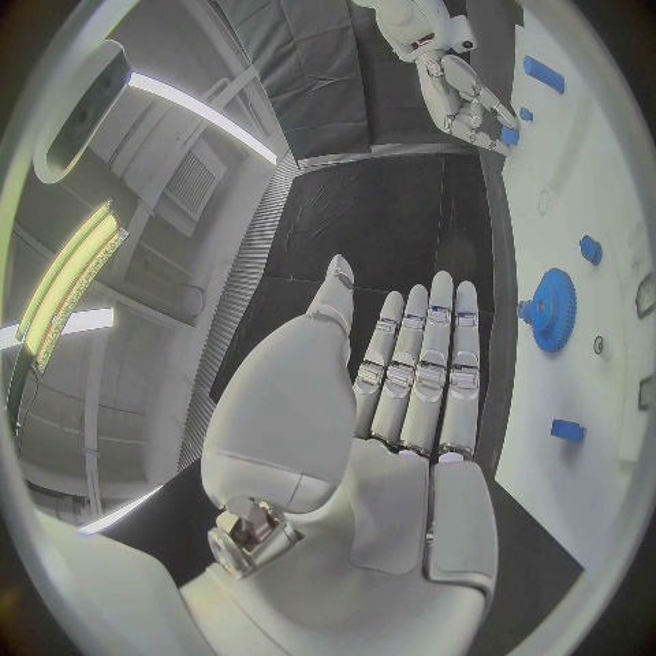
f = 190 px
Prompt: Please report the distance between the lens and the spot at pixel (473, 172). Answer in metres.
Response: 0.662 metres

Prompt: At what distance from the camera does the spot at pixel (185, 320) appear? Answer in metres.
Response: 1.452 metres

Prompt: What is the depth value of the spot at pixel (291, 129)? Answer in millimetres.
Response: 1011 millimetres

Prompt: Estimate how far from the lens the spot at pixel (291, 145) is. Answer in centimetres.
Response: 111.5 centimetres

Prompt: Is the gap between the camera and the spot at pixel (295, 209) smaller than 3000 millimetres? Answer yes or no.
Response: Yes

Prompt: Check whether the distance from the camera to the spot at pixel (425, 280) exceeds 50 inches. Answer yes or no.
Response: No

